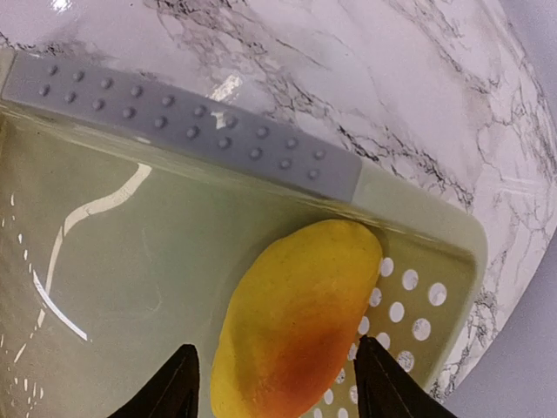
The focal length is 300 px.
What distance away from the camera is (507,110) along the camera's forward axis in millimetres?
189

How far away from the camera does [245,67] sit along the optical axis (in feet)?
0.43

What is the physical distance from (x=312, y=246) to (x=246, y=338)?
0.146 feet

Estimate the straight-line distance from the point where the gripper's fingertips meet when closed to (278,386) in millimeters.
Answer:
23

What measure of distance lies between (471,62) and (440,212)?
0.573 ft

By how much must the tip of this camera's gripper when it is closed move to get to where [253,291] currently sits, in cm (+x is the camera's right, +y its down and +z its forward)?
(-0.8, -1.8, 2.2)

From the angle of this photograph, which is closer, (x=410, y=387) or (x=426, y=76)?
(x=410, y=387)

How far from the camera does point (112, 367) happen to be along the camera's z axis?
134 mm

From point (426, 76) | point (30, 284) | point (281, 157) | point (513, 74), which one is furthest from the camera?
point (513, 74)

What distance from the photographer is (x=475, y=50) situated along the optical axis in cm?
17.0

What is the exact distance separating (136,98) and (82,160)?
3.47 inches

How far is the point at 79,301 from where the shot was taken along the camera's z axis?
12.5 centimetres

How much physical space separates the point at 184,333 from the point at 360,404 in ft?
0.31

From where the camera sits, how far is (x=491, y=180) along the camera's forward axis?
192 millimetres

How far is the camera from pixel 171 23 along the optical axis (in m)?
0.12

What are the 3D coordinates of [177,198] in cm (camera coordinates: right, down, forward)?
(-4.3, -0.4, 13.1)

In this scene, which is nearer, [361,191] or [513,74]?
[361,191]

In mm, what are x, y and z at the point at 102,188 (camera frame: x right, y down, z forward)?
(-77, -8, 121)

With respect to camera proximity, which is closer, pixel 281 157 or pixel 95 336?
pixel 281 157

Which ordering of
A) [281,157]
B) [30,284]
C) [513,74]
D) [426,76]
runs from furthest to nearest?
1. [513,74]
2. [426,76]
3. [30,284]
4. [281,157]

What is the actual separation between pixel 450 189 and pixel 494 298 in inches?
5.60

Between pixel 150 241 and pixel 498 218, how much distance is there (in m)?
0.26

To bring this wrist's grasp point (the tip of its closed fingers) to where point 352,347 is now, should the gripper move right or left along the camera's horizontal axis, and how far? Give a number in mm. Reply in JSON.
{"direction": "right", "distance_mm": 37}

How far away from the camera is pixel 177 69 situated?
0.12 m

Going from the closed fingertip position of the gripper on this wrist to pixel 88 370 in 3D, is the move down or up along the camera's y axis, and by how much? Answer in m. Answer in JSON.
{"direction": "down", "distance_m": 0.041}

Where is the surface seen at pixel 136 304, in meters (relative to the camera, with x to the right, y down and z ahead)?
(-0.067, 0.048, 0.133)

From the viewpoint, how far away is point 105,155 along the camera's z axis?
0.12 m
